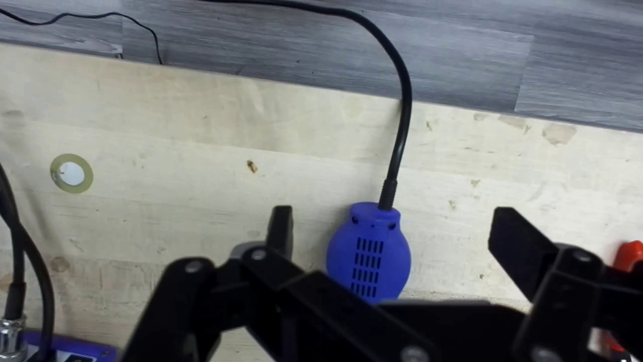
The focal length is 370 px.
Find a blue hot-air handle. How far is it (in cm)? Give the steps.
Position in the image: (369, 252)
Edge pixels: (339, 228), (409, 273)
Apparent size = √((409 - 339)² + (273 - 228)²) = 83 px
Actual size ≈ 5.3 cm
Depth = focal length × actual size / apparent size = 370 × 5.3 / 83 = 23.6 cm
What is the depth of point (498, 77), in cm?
116.1
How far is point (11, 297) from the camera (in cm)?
23.0
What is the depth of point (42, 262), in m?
0.25
